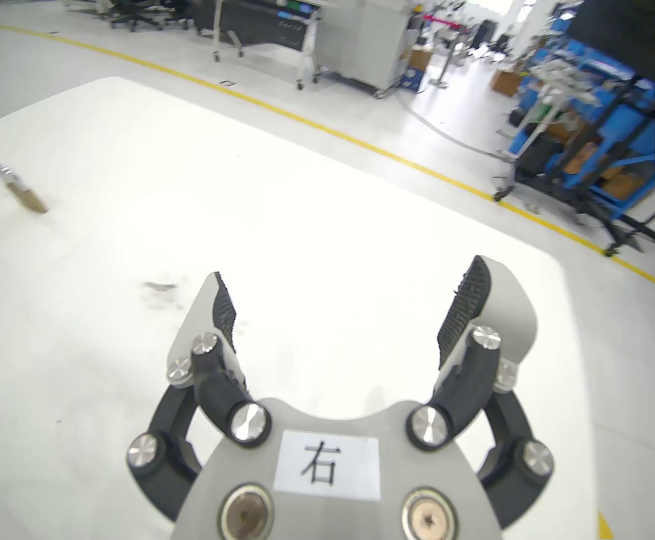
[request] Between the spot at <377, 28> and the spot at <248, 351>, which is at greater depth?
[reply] spot at <377, 28>
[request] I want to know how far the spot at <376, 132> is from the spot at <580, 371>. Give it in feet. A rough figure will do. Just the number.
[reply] 8
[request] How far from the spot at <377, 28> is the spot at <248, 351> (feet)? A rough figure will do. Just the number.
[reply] 12
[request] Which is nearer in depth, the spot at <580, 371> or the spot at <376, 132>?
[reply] spot at <580, 371>
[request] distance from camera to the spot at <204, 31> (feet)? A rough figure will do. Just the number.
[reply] 12
